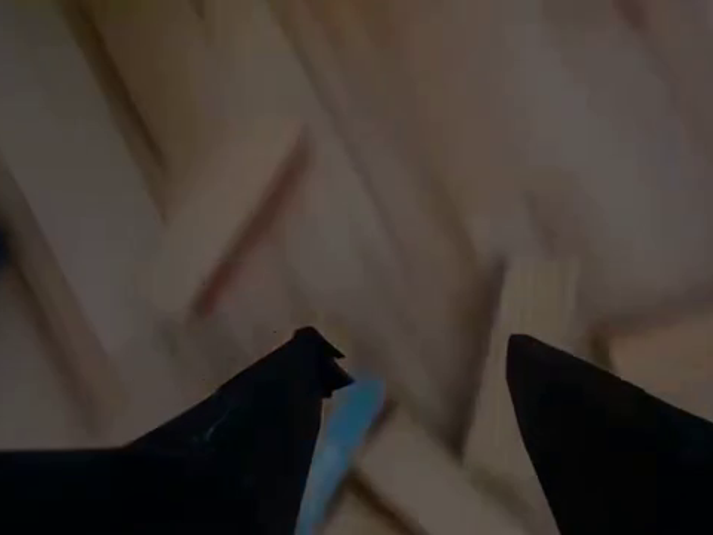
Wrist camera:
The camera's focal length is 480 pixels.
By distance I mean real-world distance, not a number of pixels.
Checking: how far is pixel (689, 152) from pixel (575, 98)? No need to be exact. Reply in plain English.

A straight line from pixel (689, 152) to pixel (575, 98) would be 46 millimeters long.

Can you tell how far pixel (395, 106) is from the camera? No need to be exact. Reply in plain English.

Relative to the camera, pixel (395, 106) sits at a depth of 176 millimeters.

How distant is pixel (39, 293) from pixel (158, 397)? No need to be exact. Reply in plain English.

The vector from pixel (158, 397) to pixel (39, 293) has a length of 59 millimeters.

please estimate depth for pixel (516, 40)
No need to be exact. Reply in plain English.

Pixel (516, 40) lies at roughly 173 millimeters from the camera.

